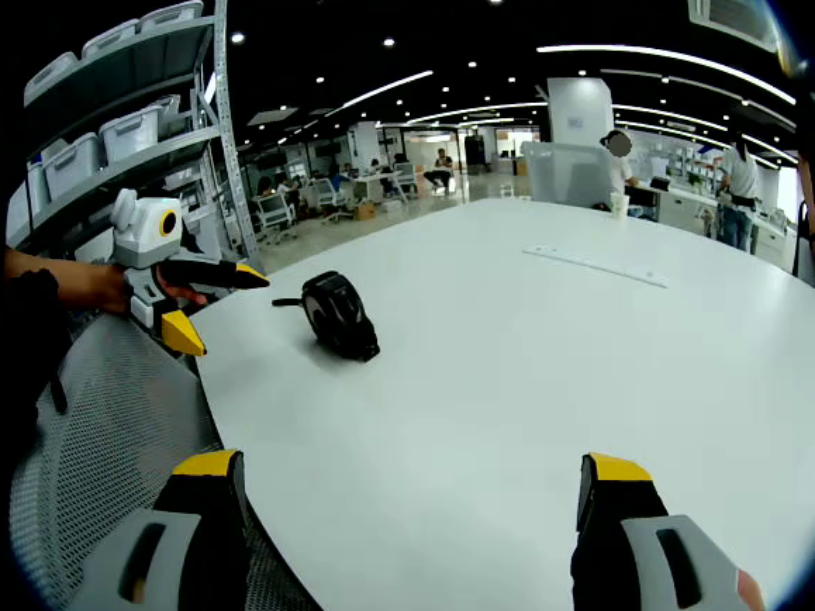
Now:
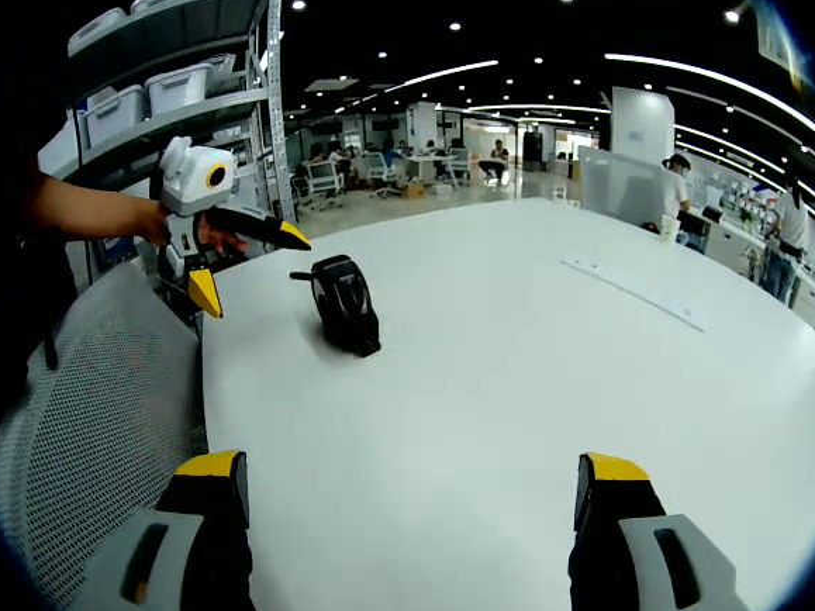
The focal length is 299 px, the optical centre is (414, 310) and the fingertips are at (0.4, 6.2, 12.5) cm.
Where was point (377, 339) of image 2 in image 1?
[376, 343]
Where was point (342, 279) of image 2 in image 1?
[337, 291]
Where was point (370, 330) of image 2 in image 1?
[368, 335]
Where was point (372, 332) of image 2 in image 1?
[370, 338]
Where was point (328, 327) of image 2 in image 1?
[326, 339]
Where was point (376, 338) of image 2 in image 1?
[375, 342]
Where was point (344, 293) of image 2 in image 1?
[340, 304]
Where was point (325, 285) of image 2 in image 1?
[321, 299]
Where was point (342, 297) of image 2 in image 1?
[339, 308]
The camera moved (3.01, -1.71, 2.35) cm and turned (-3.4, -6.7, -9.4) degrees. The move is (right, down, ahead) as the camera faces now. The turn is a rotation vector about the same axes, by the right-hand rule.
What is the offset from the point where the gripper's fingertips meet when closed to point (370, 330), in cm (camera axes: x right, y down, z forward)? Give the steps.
Match in image 1: (368, 335)
Lens distortion: small
Without the rotation = (368, 335) rotated by (3.4, 6.7, 9.4) degrees = (401, 312)
Parallax in x = 401 - 370 = 31 px
Pixels from centre = 401 - 414 = -13 px
Depth = (focal length · move right - pixels from centre · move ahead) / parallax = (299 · 3.01 - (-13) · 2.35) / 31 = (899.99 - (-30.55)) / 31 = 930.54 / 31 = 30.0 cm
Right of the camera = (x - centre x) · depth / focal length = (370 - 414) · 30.0 / 299 = -4.4 cm
Down from the camera = (y - centre y) · depth / focal length = (330 - 310) · 30.0 / 299 = 2.0 cm
From the fingertips = (right, down, depth) - fingertips = (-4.4, 2.0, 30.0) - (0.4, 6.2, 12.5) = (-4.8, -4.2, 17.5) cm
Would closing now pinch that exact spot? no
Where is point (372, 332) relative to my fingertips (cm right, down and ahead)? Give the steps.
Match in image 1: (370, 338)
Lens distortion: small
Without the rotation = (370, 338) rotated by (3.4, 6.7, 9.4) degrees = (403, 315)
Parallax in x = 403 - 372 = 31 px
Pixels from centre = 403 - 414 = -11 px
Depth = (focal length · move right - pixels from centre · move ahead) / parallax = (299 · 3.01 - (-11) · 2.35) / 31 = (899.99 - (-25.85)) / 31 = 925.84 / 31 = 29.9 cm
Right of the camera = (x - centre x) · depth / focal length = (372 - 414) · 29.9 / 299 = -4.2 cm
Down from the camera = (y - centre y) · depth / focal length = (332 - 310) · 29.9 / 299 = 2.2 cm
From the fingertips = (right, down, depth) - fingertips = (-4.2, 2.2, 29.9) - (0.4, 6.2, 12.5) = (-4.6, -4.0, 17.4) cm
Would closing now pinch that exact spot? no
